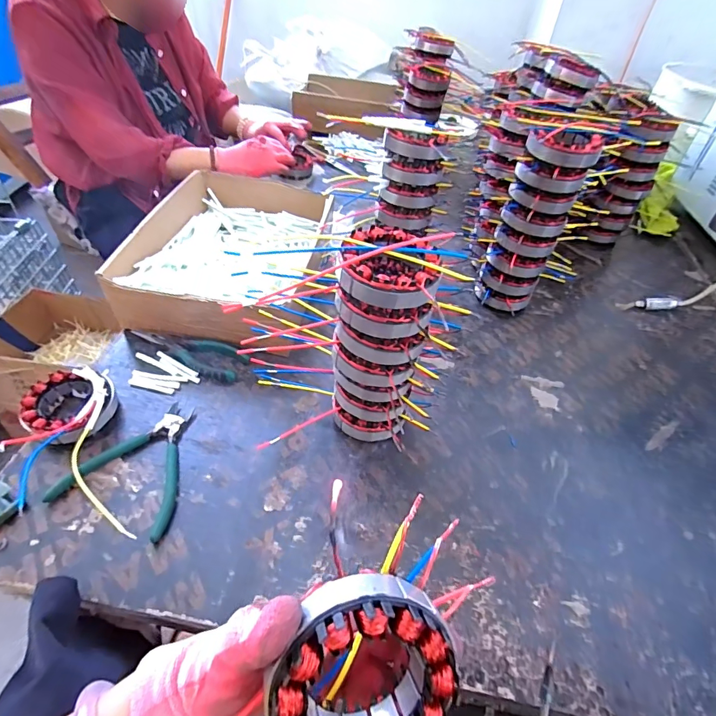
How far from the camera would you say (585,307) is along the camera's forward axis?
0.70m

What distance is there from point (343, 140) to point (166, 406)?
872 mm

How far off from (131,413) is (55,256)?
3.189 ft

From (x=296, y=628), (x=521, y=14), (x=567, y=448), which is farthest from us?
(x=521, y=14)

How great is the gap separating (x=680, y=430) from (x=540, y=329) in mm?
221

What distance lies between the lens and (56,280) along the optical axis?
1.19 m

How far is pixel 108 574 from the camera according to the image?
1.198ft

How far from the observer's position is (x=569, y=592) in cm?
38.7

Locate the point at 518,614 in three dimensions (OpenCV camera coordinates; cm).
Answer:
(14.2, 22.7, 37.2)

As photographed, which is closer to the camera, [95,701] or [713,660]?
[95,701]

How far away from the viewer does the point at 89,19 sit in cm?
71.5

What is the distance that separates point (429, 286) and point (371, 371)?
0.332ft

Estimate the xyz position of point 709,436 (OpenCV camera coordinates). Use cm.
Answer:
(43.3, 9.7, 51.9)

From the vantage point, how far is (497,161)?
2.114 feet

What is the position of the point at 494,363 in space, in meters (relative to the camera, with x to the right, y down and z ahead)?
(0.192, 0.008, 0.591)

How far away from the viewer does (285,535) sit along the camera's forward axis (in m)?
0.40

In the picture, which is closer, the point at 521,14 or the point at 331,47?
the point at 331,47

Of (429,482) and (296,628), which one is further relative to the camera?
(429,482)

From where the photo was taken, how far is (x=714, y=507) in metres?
0.46

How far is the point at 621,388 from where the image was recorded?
1.874 ft

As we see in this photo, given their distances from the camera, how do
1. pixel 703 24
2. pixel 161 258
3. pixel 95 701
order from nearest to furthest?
pixel 95 701 → pixel 161 258 → pixel 703 24

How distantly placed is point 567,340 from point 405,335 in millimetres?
393

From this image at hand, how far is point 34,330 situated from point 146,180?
502mm
